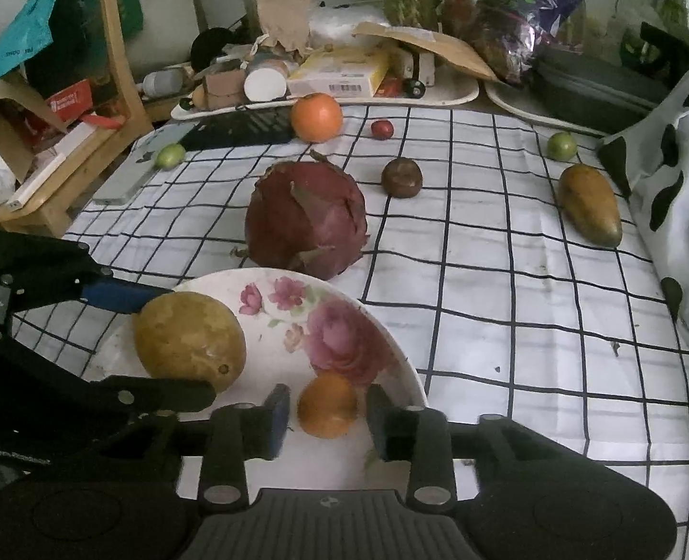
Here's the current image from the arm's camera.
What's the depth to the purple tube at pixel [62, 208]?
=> no purple tube in this image
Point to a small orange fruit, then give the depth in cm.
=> [327, 405], 13.7 centimeters
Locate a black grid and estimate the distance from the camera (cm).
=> [500, 308], 20.0 centimeters
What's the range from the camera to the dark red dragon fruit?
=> about 18.4 centimeters
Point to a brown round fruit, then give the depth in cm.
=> [401, 178], 26.3 centimeters
